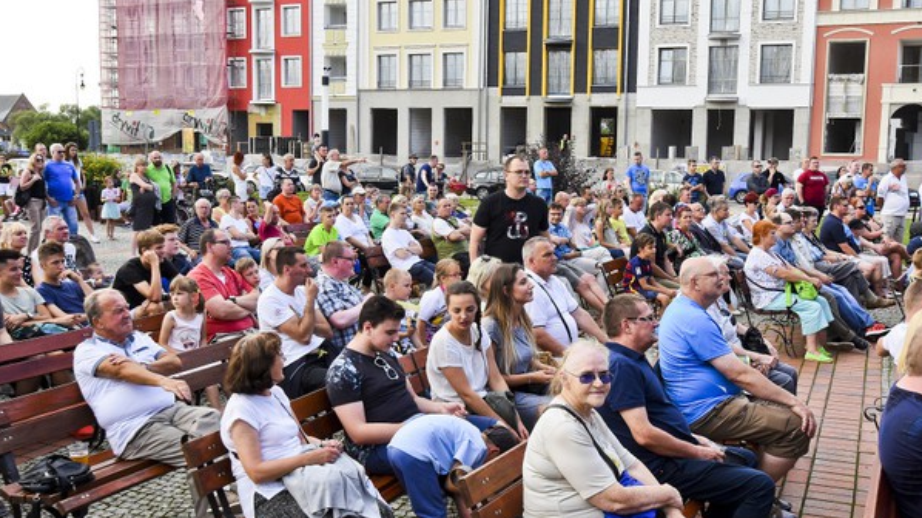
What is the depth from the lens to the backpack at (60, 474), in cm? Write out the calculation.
Edge pixels: (18, 482), (92, 471)
Real span parallel to the image plane: about 38.2 cm
Span in the image = sqrt((92 - 18)^2 + (482 - 471)^2) = 75 px
Focal length: about 940 px
Distance = focal length * real span / span in the image = 940 * 38.2 / 75 = 478.8 cm
